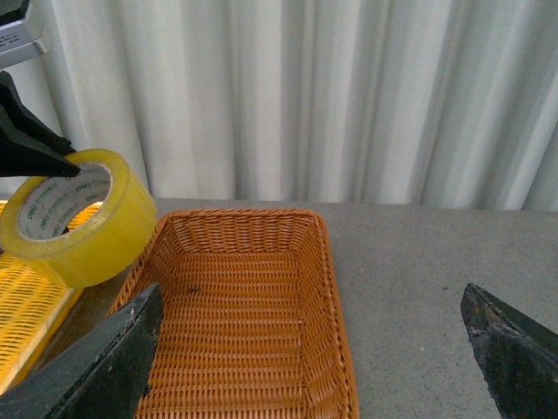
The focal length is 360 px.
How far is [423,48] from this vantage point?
1.902 feet

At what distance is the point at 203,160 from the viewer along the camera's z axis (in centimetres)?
67.6

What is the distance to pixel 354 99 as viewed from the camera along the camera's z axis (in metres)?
0.63

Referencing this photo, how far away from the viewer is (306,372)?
14.62 inches

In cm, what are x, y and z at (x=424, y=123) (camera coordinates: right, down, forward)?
(25.3, -14.9, 63.3)

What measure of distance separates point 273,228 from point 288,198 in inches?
7.79

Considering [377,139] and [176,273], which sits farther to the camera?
[377,139]

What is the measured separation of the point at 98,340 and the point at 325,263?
387mm

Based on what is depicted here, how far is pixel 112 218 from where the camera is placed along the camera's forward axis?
0.866 ft

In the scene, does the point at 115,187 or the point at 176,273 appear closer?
the point at 115,187

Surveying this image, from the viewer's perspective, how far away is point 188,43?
565 mm

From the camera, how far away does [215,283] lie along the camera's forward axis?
48.8 cm

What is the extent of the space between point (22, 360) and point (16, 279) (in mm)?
213

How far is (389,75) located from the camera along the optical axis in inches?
24.72

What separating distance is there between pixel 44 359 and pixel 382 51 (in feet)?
2.14

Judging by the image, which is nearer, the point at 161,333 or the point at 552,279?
the point at 161,333

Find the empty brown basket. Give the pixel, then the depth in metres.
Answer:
[248, 228], 0.549 metres

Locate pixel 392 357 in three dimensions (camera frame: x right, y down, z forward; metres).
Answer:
(0.127, 0.166, 0.405)

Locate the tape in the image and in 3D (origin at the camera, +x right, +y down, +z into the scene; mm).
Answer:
(93, 228), at (-133, 14, 258)
